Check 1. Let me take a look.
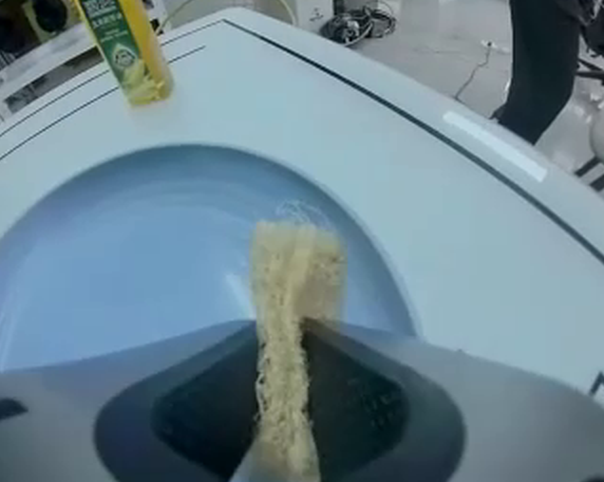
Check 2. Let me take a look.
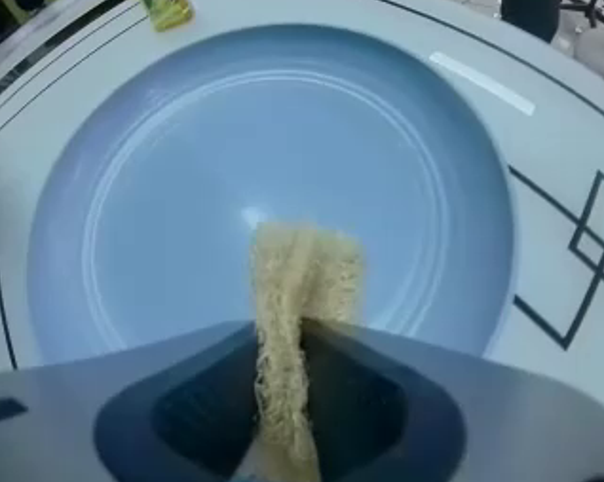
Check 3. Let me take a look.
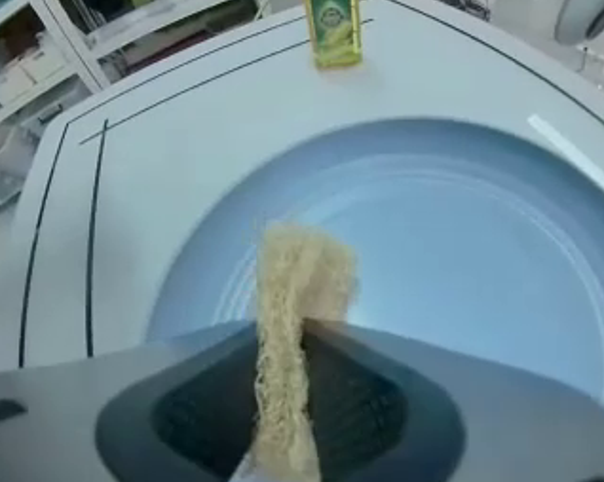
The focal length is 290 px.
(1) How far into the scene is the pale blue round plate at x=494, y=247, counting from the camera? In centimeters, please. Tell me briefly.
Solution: Its depth is about 14.2 cm.
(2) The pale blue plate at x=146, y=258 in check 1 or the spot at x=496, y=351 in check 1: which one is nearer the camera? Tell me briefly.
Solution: Going with the spot at x=496, y=351 in check 1.
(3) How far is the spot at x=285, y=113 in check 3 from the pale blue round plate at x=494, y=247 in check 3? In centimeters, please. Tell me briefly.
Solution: Estimated: 18.6 cm.
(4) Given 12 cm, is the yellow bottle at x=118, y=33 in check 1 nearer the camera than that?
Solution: No.
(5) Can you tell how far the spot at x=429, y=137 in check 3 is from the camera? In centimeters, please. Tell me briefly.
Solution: Maybe 15.6 cm.
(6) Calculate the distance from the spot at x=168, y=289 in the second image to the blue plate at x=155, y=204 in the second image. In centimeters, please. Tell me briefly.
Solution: That's roughly 5.4 cm.
